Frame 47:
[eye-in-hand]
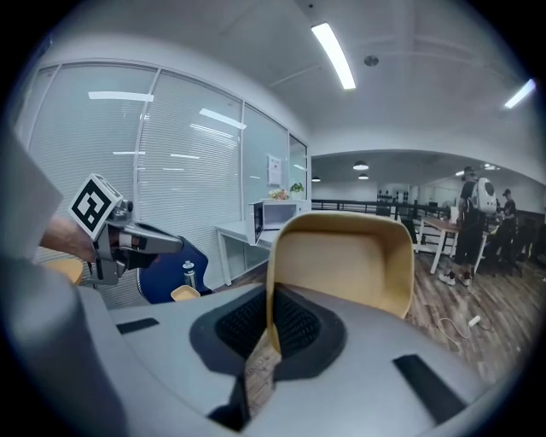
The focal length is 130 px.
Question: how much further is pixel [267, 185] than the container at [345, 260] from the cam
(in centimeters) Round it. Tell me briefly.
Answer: The gap is 179 centimetres.

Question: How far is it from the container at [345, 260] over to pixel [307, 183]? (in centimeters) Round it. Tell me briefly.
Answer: approx 323 centimetres

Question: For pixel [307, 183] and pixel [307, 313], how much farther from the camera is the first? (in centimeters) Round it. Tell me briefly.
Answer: Roughly 307 centimetres.

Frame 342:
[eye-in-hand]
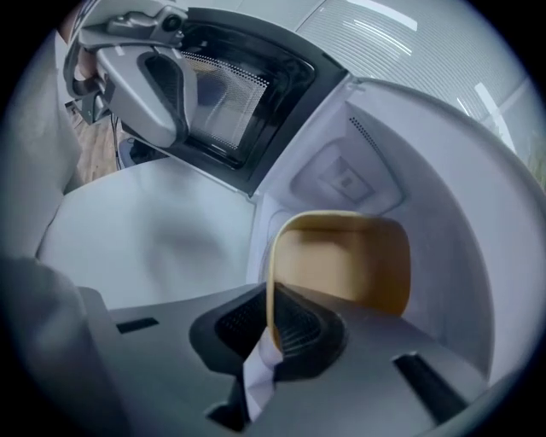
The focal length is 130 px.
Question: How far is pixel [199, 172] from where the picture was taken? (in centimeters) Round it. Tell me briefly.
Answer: Around 22 centimetres.

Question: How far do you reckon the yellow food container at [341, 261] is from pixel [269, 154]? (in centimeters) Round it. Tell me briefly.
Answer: Somewhere around 17 centimetres.

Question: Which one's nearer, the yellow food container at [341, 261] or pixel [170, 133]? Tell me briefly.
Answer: Pretty sure it's pixel [170, 133].

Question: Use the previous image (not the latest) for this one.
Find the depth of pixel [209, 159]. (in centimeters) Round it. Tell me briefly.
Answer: The depth is 120 centimetres.

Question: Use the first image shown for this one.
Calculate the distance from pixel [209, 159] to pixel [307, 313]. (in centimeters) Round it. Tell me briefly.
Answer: The distance is about 150 centimetres.

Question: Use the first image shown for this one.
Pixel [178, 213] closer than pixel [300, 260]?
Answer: no

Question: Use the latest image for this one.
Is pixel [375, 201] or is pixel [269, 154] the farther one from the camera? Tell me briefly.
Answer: I think pixel [375, 201].

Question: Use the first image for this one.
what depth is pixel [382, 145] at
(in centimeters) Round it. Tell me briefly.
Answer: 202 centimetres.

